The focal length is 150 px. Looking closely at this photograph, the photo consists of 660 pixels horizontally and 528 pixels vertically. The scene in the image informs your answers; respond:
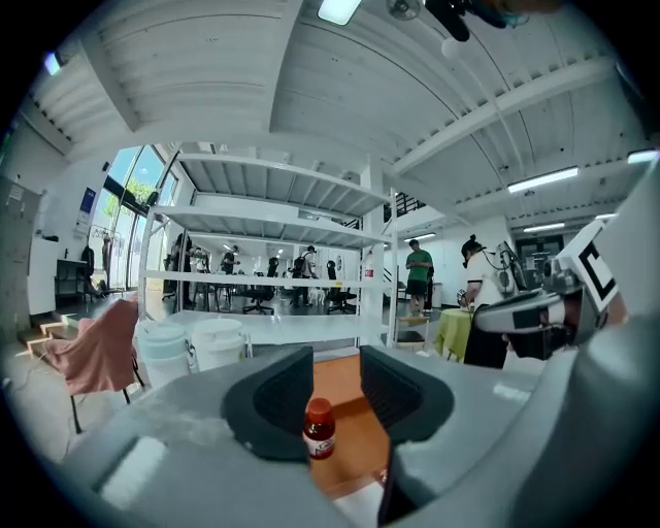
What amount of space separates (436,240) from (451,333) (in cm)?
388.0

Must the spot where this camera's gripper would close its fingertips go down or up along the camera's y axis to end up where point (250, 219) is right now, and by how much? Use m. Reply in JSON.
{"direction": "up", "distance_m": 0.359}

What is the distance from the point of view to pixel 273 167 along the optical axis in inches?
37.13

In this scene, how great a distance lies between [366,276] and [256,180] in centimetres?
134.6

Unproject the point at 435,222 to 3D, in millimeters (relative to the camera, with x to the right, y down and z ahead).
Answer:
(2656, -1193, 3552)

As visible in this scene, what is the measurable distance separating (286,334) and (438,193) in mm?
3452

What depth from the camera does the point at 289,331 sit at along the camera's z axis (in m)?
1.075

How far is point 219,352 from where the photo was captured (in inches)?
6.07

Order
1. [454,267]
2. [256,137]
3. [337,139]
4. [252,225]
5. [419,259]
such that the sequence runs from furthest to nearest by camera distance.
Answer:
[454,267]
[419,259]
[337,139]
[256,137]
[252,225]

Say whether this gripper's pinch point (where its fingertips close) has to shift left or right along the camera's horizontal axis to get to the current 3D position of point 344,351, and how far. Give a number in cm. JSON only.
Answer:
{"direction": "right", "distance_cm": 12.6}

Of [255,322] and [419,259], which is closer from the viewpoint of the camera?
[255,322]

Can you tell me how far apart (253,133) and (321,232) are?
1500 millimetres

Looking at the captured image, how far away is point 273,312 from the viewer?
2850mm

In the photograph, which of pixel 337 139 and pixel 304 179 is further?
pixel 337 139

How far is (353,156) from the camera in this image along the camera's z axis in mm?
1793

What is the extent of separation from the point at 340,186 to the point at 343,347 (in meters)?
1.784

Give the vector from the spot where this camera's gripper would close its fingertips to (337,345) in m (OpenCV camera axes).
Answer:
(0.042, 0.895, 1.662)

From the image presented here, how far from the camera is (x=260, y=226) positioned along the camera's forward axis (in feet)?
3.691

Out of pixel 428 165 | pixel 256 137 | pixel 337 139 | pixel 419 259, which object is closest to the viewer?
pixel 256 137

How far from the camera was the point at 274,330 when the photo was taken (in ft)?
3.467

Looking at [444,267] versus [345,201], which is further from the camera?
[444,267]

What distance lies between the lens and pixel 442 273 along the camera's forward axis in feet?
13.060

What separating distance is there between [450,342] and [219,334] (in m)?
1.732

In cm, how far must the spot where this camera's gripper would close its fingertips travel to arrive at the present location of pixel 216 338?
17.9

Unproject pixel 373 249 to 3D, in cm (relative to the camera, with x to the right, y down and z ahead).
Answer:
(44.9, -21.1, 170.0)

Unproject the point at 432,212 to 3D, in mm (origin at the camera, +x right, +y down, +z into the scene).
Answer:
(2377, -1325, 3265)

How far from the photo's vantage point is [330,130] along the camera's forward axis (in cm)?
152.4
